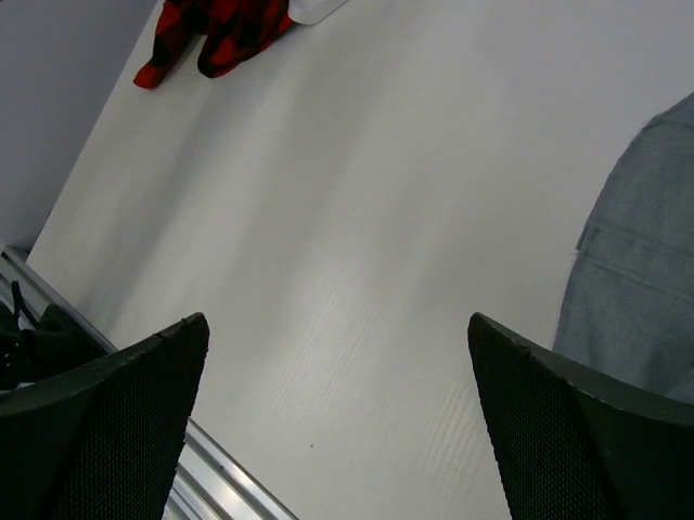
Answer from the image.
Input: Compare the depth of pixel (280, 161) and the grey garment at (640, 271). Which is farther?
Output: Pixel (280, 161)
Input: Tell me the distance from the viewpoint to pixel (301, 67). I need it in m.
Output: 0.493 metres
Input: i need the depth for pixel (165, 40)
I need it in m.
Output: 0.586 metres
Input: Guess how far pixel (382, 99) is from the lens. I need it in m.
Output: 0.429 metres
